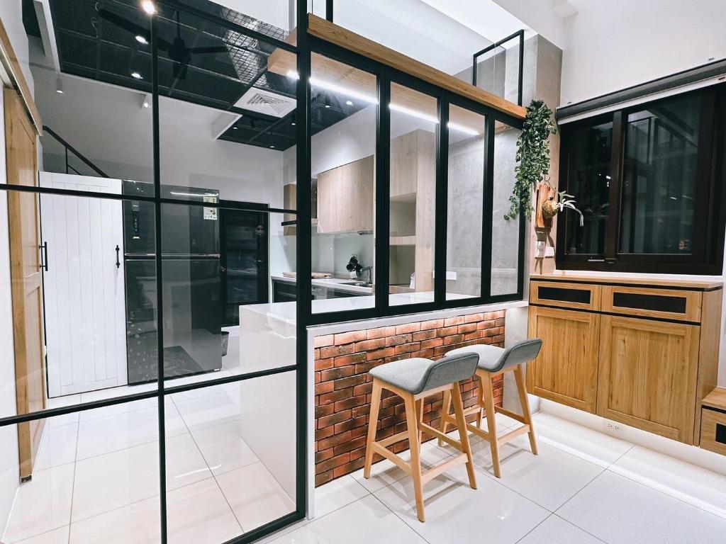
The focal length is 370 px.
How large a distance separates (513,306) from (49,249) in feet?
10.3

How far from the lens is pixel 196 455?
6.40 ft

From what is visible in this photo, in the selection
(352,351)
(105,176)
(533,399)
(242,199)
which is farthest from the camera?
(533,399)

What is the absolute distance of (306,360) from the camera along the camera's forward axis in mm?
2031

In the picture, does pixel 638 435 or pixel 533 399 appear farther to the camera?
pixel 533 399

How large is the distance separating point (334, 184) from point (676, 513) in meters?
2.81

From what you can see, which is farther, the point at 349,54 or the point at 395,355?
the point at 395,355

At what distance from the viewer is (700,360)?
8.04 ft

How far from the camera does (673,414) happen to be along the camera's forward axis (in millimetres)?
2561

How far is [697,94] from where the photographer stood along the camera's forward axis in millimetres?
2863

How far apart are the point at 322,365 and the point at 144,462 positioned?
103 cm

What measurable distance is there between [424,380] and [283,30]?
6.90 ft

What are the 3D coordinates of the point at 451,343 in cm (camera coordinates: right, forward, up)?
(74, 306, -60)

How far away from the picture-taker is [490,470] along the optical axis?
253 centimetres

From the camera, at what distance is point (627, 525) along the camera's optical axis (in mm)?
2031

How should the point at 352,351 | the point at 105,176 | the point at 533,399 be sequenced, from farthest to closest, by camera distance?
the point at 533,399 > the point at 352,351 > the point at 105,176

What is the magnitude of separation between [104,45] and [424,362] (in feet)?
7.51

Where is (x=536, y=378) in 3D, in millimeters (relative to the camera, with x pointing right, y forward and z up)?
(1576, 3330, -970)

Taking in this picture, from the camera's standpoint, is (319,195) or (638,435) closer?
(319,195)

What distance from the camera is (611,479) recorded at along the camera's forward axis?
2.45m

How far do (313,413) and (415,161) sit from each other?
1854mm

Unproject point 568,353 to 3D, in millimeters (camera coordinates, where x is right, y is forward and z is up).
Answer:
(1740, 3094, -686)

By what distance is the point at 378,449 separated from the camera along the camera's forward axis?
91.0 inches
